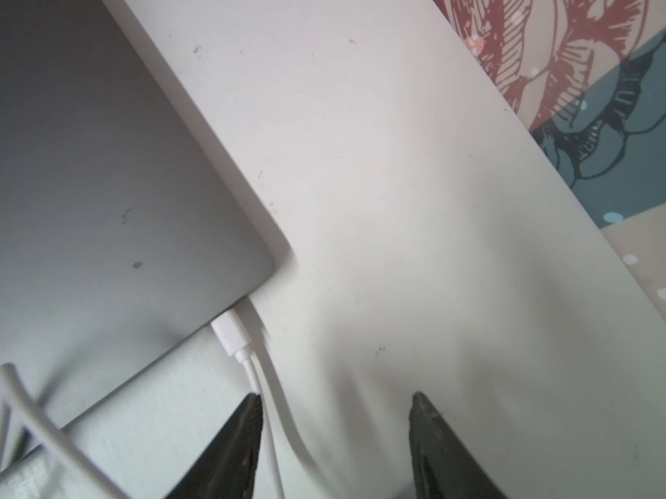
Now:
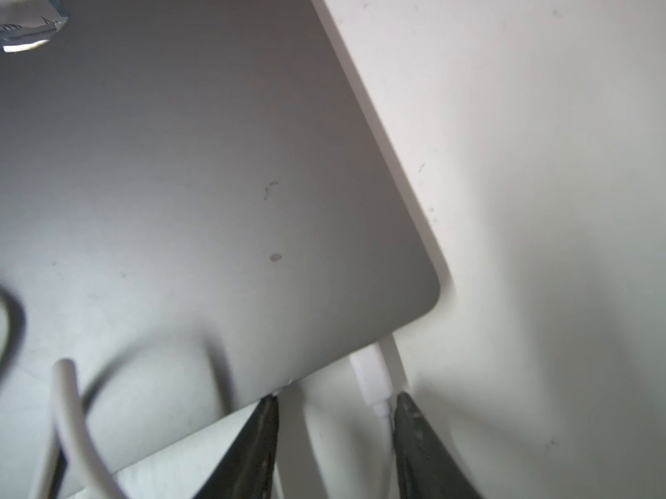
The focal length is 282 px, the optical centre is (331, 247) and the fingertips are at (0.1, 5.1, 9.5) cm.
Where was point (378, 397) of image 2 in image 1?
[237, 347]
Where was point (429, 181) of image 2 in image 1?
[268, 184]
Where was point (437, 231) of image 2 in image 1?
[278, 219]
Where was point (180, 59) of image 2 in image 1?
[36, 129]
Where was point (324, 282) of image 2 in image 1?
[182, 274]
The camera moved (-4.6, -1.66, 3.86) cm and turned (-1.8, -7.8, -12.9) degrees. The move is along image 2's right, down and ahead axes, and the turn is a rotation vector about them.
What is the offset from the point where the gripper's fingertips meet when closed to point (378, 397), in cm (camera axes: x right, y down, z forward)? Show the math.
Same point in image 1: (237, 347)
Lens distortion: small
With the camera's turn undone = (237, 347) rotated by (1.8, 7.8, 12.9) degrees = (261, 315)
Disparity in x = 261 − 378 = -117 px
Pixels from centre = 261 − 331 = -70 px
Depth = (focal length × move right − pixels from centre × move ahead) / disparity = (282 × (-4.6) − (-70) × 3.86) / (-117) = (-1297.2 − (-270.2)) / (-117) = -1027 / (-117) = 8.8 cm
Right of the camera ≈ 1.5 cm
Down from the camera ≈ 4.4 cm
From the fingertips = (right, down, depth) − fingertips = (1.5, 4.4, 8.8) − (0.1, 5.1, 9.5) = (1.4, -0.7, -0.7) cm
Between the fingers? yes
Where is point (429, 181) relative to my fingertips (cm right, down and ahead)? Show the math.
Same point in image 1: (268, 184)
Lens distortion: small
With the camera's turn undone = (268, 184) rotated by (1.8, 7.8, 12.9) degrees = (323, 168)
Disparity in x = 323 − 429 = -106 px
Pixels from centre = 323 − 331 = -8 px
Depth = (focal length × move right − pixels from centre × move ahead) / disparity = (282 × (-4.6) − (-8) × 3.86) / (-106) = (-1297.2 − (-30.88)) / (-106) = -1266.32 / (-106) = 11.9 cm
Right of the camera ≈ 4.2 cm
Down from the camera ≈ -2.6 cm
From the fingertips = (right, down, depth) − fingertips = (4.2, -2.6, 11.9) − (0.1, 5.1, 9.5) = (4.1, -7.7, 2.4) cm
Between the fingers? no
